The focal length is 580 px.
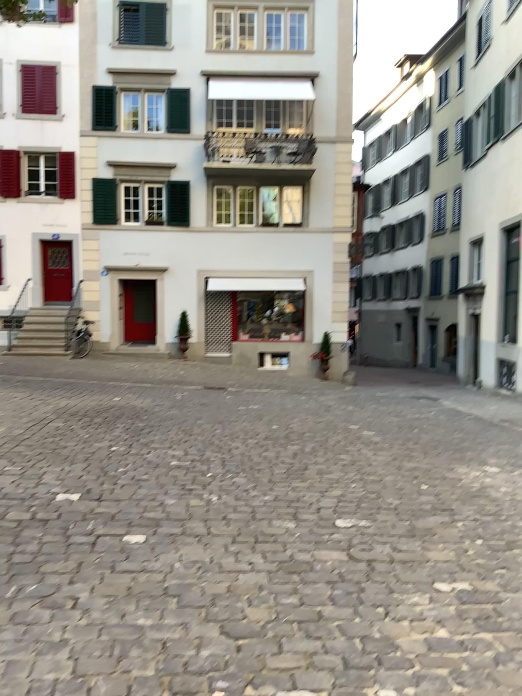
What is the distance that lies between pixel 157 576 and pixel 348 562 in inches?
41.3

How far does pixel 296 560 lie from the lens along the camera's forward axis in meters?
3.20

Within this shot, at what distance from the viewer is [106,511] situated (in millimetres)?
3803

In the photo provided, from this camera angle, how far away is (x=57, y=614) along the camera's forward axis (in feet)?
8.05

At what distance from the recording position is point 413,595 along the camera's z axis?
2.84 metres

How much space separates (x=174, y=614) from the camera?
252cm

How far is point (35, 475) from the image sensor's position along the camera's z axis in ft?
14.5

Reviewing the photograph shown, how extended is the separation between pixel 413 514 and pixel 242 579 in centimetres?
159

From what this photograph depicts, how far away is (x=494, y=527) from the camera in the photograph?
3795 mm

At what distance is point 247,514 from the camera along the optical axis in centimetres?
394

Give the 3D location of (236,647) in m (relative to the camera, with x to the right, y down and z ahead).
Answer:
(-0.09, 1.23, 2.33)

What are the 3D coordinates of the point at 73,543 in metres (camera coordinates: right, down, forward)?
(-1.04, 1.13, 3.23)

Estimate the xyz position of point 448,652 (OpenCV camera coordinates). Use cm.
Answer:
(77, 127, 235)

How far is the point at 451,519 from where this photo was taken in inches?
155
